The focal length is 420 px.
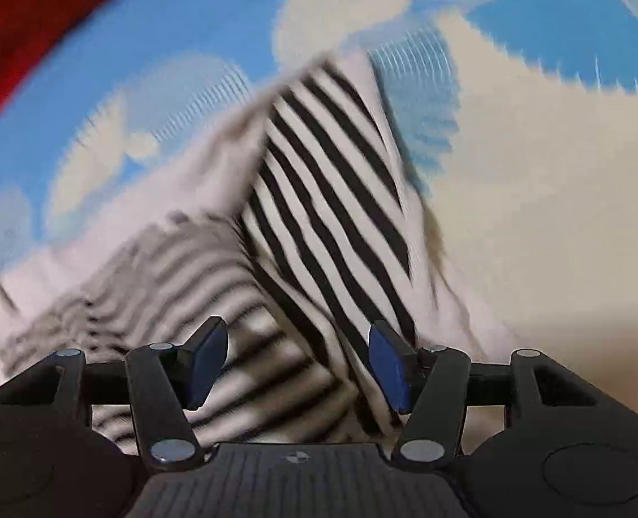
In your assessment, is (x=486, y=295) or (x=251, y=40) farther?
(x=251, y=40)

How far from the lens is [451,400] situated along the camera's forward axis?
7.5 centimetres

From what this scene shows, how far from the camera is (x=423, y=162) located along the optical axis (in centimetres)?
24.8

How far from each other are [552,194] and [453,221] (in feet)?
0.197

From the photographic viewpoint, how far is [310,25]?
0.331m

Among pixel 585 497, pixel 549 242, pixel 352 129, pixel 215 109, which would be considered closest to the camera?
pixel 585 497

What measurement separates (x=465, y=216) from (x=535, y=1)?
19.3cm

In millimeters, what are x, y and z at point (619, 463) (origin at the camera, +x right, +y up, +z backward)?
(47, -33, -48)

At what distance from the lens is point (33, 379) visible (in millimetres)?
73

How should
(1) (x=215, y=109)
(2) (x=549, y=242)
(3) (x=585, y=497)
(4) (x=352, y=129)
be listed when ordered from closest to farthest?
(3) (x=585, y=497) < (2) (x=549, y=242) < (4) (x=352, y=129) < (1) (x=215, y=109)

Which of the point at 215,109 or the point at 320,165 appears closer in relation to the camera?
the point at 320,165

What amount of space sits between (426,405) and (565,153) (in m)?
0.206

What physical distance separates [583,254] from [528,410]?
0.165m

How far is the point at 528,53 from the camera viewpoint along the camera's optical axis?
241mm

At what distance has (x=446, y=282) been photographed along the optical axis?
0.218 m

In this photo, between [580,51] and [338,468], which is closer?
[338,468]

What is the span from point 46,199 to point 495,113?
46.3 cm

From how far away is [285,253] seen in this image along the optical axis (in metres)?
0.246

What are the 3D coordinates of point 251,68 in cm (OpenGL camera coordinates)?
(-5.8, 16.6, -34.1)

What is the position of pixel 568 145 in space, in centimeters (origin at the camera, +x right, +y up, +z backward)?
(14.9, 6.4, -21.4)

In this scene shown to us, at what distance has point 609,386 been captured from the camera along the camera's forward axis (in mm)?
168

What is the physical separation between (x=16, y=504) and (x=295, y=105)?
26.0 cm

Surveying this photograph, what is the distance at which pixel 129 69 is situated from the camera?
434 millimetres
